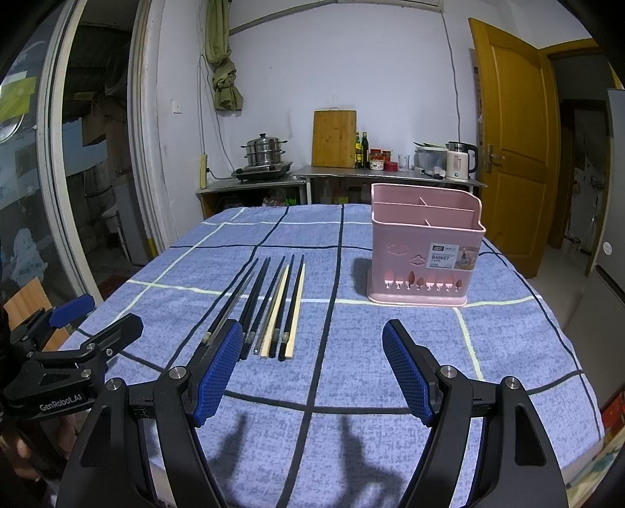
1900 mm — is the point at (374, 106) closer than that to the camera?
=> yes
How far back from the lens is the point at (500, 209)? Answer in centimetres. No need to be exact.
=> about 123 cm
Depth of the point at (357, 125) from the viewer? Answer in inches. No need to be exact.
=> about 60 in
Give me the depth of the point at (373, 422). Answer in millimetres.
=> about 162 mm
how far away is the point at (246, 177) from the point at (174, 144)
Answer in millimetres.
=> about 517 mm
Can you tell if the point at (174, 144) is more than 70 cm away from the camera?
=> yes
